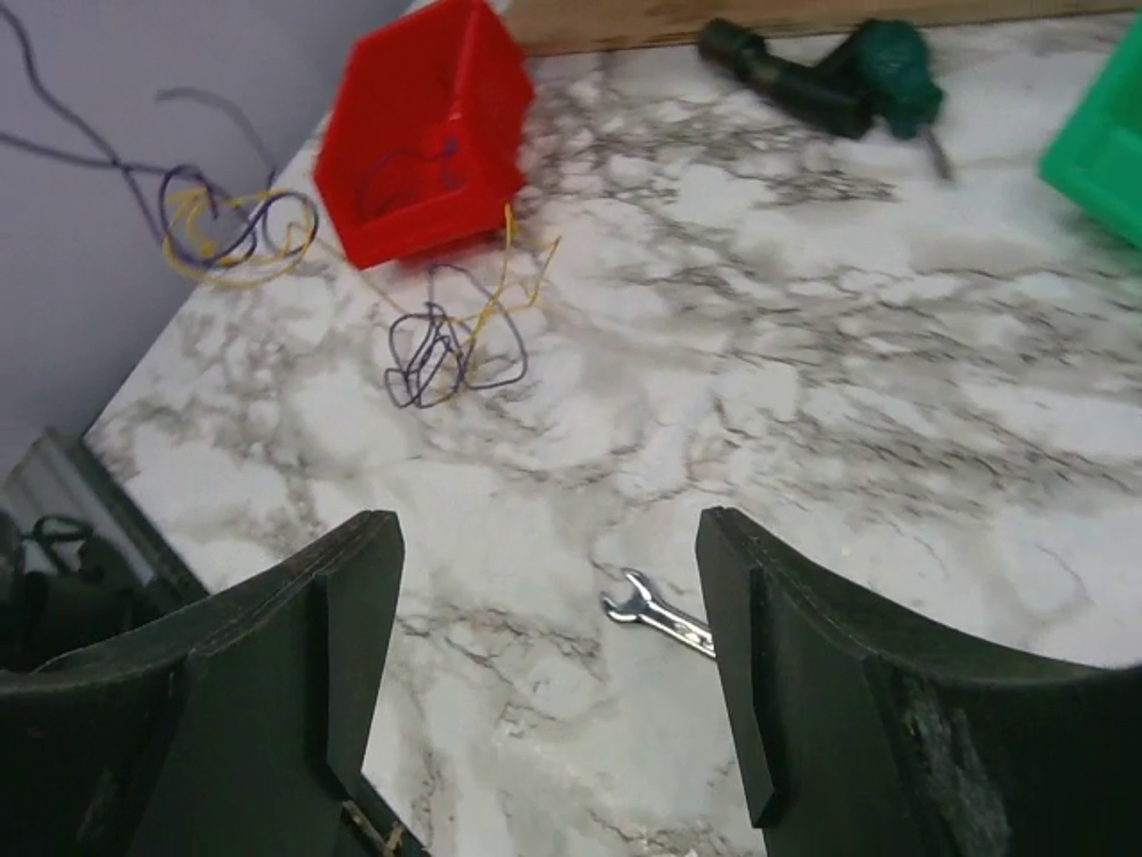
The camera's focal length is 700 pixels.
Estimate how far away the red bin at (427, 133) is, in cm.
50.1
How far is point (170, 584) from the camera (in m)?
0.47
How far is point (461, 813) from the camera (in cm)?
31.0
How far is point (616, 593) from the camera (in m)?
0.32
